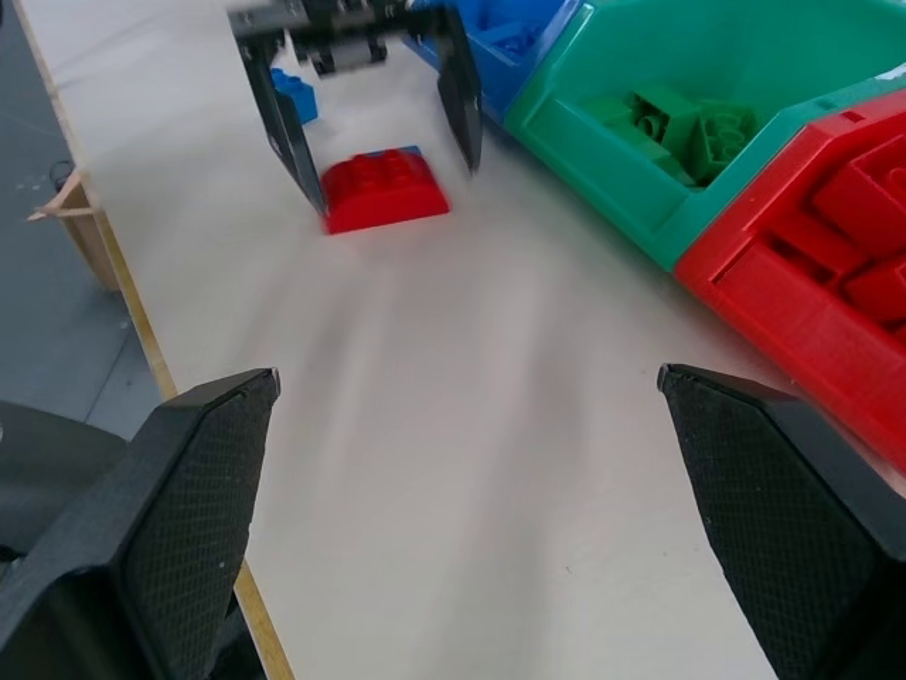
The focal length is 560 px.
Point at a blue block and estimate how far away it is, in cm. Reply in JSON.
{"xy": [514, 34], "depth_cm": 33.7}
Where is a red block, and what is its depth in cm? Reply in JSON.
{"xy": [385, 187], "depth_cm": 26.3}
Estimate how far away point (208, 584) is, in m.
0.071
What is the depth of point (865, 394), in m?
0.182
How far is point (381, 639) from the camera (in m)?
0.157
